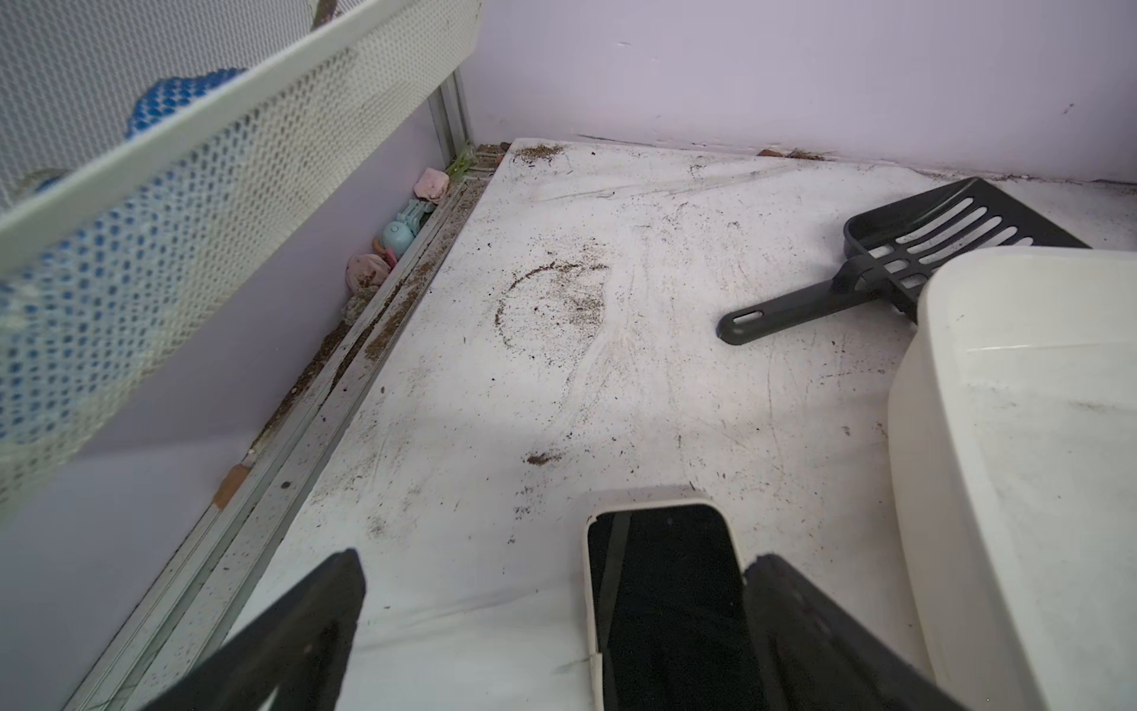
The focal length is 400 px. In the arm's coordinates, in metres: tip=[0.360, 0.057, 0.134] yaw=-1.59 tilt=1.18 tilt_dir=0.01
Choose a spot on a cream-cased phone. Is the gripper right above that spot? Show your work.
Cream-cased phone: at (661, 592)
Going straight down, the gripper lands at: (575, 643)
Gap right in the picture ≈ 0.041 m
Gap up in the picture ≈ 0.017 m
Picture right, in the arm's axes = (cos(yaw), sin(yaw)) = (cos(-1.59), sin(-1.59)) = (-0.019, -1.000)
Picture up, in the arm's axes = (-sin(yaw), cos(yaw)) = (1.000, -0.019)
Move = gap right × picture right + gap up × picture up = 0.041 × (-0.019, -1.000) + 0.017 × (1.000, -0.019) = (0.016, -0.041) m
Goal = tip + move = (0.360, 0.057) + (0.016, -0.041) = (0.376, 0.016) m
Distance to move = √(0.016² + (-0.041)²) = 0.044 m
Lined up (within 0.02 m)? 0.044 ≥ 0.02, so no
